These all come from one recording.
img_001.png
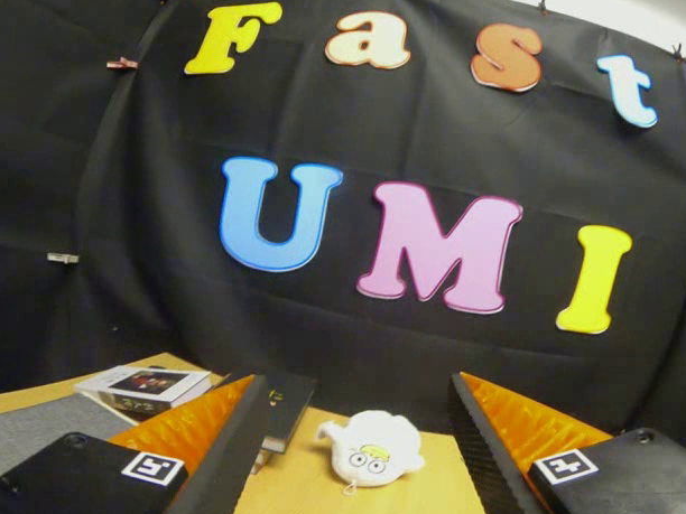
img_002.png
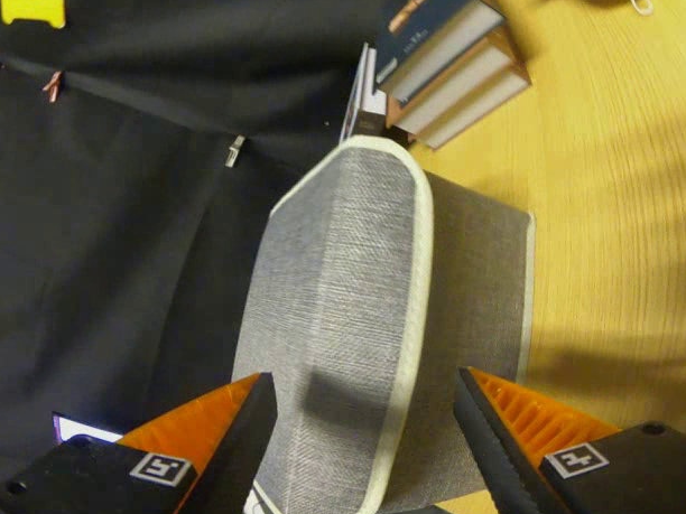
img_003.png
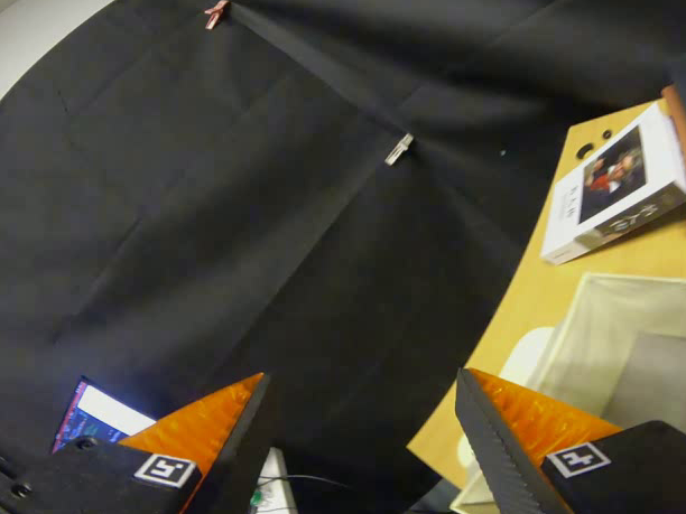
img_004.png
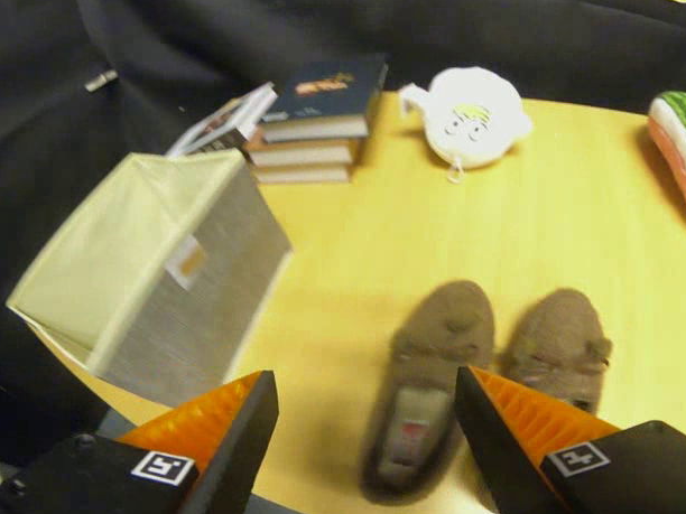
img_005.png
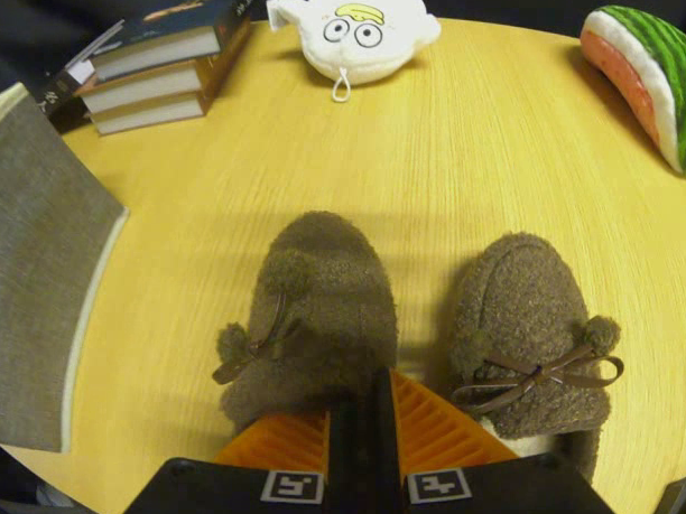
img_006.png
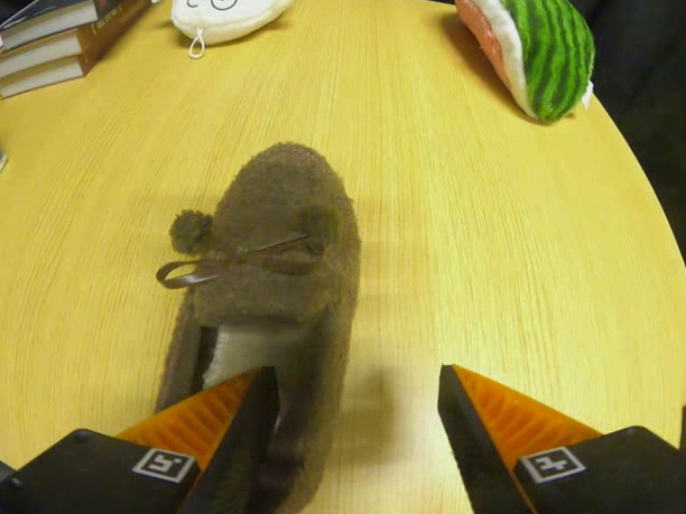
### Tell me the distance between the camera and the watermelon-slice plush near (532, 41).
About 26.8 centimetres from the camera.

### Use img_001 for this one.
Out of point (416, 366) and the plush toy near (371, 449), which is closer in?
The nearer one is the plush toy near (371, 449).

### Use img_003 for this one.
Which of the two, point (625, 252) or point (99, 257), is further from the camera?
Point (99, 257) is further.

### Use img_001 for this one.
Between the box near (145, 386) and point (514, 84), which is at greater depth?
Point (514, 84) lies farther out.

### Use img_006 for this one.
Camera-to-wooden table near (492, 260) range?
Maybe 25.3 centimetres.

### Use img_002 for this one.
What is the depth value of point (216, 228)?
Roughly 106.5 centimetres from the viewpoint.

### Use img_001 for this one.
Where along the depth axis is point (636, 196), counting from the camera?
Its depth is about 73.7 centimetres.

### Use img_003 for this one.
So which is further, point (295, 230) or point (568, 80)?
point (295, 230)

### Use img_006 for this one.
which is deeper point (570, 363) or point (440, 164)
I'd go with point (440, 164).

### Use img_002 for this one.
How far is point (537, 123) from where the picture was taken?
I'd say 28.6 centimetres.

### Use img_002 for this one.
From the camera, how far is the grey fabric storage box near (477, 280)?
Around 23.4 centimetres.

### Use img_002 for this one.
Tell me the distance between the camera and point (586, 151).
I'd say 23.3 centimetres.

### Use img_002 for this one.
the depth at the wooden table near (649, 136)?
About 17.8 centimetres from the camera.

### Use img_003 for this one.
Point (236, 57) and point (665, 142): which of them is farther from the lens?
Point (236, 57), by depth.

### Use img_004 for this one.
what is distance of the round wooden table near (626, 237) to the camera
Around 34.3 centimetres.

